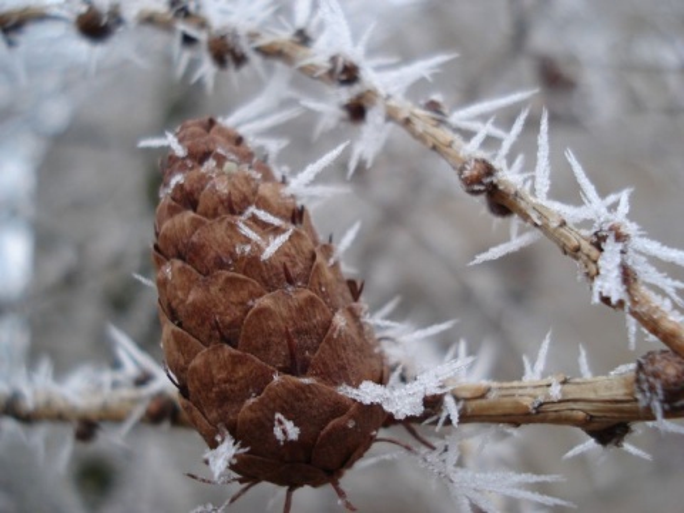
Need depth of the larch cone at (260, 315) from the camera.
Roughly 3.8 in.
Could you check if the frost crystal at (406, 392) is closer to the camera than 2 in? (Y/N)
N.
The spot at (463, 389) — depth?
Roughly 4.0 in.
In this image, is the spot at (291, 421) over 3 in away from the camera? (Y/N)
Y.
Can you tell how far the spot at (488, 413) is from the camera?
Roughly 3.9 in.
